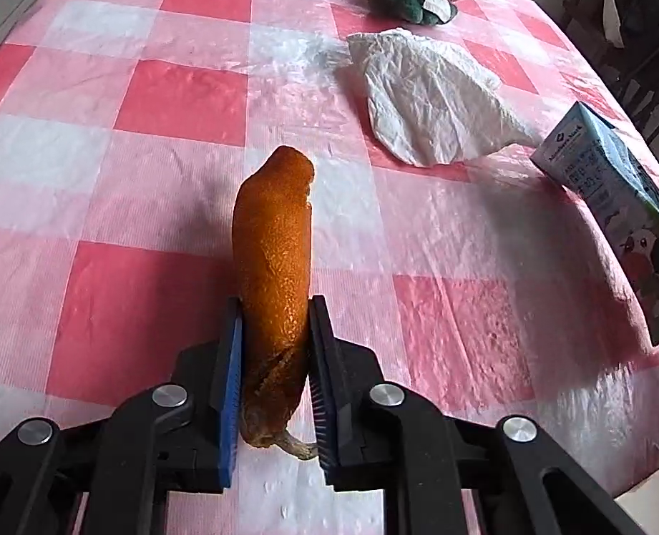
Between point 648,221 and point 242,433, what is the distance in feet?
0.605

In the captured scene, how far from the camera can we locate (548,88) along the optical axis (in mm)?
308

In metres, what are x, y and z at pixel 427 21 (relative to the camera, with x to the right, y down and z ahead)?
(0.075, -0.171, 0.275)

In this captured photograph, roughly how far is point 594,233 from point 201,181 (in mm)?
214

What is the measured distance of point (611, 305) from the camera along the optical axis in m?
0.196

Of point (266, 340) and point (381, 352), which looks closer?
point (266, 340)

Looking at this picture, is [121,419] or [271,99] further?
[271,99]

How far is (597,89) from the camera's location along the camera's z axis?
34.7cm

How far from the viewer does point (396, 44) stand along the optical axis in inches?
8.40

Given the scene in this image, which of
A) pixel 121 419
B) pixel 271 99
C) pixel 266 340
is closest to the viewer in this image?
pixel 121 419

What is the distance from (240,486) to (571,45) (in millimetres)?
505

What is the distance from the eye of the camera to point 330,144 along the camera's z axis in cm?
19.0

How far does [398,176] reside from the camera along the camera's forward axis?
0.193m

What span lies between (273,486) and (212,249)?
3.10 inches

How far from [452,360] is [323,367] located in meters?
0.078

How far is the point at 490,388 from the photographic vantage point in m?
0.151

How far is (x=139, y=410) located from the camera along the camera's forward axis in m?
0.071

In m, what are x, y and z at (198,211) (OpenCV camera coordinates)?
(-0.046, -0.019, 0.149)

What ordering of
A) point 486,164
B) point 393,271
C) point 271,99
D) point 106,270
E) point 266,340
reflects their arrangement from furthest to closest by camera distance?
point 486,164 → point 271,99 → point 393,271 → point 106,270 → point 266,340

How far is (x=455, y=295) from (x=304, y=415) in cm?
7.7

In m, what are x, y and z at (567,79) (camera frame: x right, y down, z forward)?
(0.223, -0.159, 0.333)

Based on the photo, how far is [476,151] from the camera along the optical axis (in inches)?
8.52

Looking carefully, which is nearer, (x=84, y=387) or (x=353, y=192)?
(x=84, y=387)
